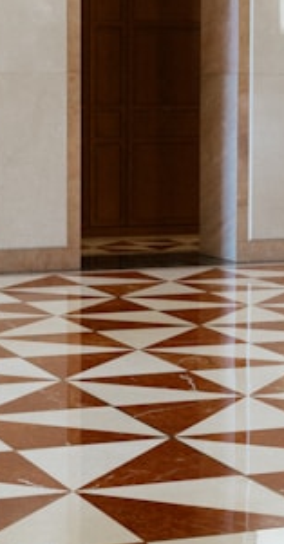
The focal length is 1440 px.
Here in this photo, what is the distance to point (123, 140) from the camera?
11.3 metres

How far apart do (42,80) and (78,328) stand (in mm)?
2511

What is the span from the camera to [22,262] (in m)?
8.47

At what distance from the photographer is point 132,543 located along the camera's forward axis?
3.14 meters

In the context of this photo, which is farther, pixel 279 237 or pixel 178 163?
pixel 178 163

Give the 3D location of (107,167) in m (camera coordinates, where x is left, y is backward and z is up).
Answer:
(0.27, -11.24, 0.82)

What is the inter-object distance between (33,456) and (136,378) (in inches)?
47.1

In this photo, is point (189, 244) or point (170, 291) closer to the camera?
point (170, 291)

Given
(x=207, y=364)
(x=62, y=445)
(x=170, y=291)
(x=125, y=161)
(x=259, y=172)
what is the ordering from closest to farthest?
1. (x=62, y=445)
2. (x=207, y=364)
3. (x=170, y=291)
4. (x=259, y=172)
5. (x=125, y=161)

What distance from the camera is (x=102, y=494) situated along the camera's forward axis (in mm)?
3535

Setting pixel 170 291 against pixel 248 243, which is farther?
pixel 248 243

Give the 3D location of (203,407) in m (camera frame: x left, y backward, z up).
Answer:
(-0.19, -4.57, -0.43)

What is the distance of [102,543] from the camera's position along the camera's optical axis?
3.13 m

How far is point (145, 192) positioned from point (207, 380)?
21.1 ft

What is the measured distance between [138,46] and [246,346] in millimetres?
5880

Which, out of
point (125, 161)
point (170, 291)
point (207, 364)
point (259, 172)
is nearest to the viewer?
point (207, 364)

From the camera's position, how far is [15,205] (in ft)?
27.5

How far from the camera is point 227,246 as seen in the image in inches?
358

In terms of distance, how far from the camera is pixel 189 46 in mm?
11426

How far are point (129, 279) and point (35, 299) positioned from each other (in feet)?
3.47

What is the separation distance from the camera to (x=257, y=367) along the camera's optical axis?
528 centimetres

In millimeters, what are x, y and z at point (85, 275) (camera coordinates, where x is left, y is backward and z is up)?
(325, -8354, -20)

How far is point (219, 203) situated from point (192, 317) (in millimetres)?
2620
